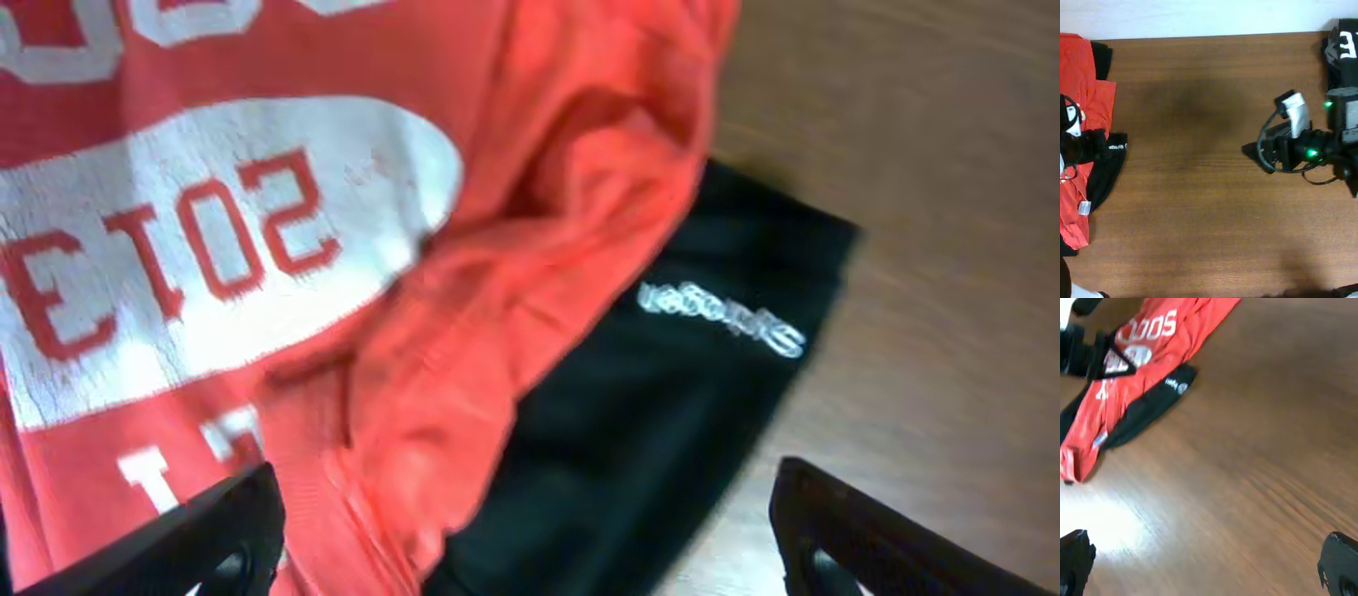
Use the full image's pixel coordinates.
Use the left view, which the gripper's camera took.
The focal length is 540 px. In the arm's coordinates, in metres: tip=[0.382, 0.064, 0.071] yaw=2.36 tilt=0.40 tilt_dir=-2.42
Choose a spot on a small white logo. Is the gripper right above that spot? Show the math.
Small white logo: at (719, 318)
Going straight down, the gripper lands at: (522, 402)
Offset right in the image: about 0.061 m
Offset up in the image: about 0.025 m
Image right, in the arm's axes = (cos(yaw), sin(yaw)) = (cos(2.36), sin(2.36)) = (-0.710, 0.704)
Image up, in the arm's axes = (-sin(yaw), cos(yaw)) = (-0.704, -0.710)
Move = offset right * image right + offset up * image up = 0.061 * (-0.710, 0.704) + 0.025 * (-0.704, -0.710) = (-0.061, 0.025) m
Goal = tip + move = (0.382, 0.064) + (-0.061, 0.025) = (0.321, 0.089) m
Distance to move = sqrt((-0.061)^2 + 0.025^2) = 0.066 m
Lined up (within 0.02 m)? 0.066 >= 0.02, so no
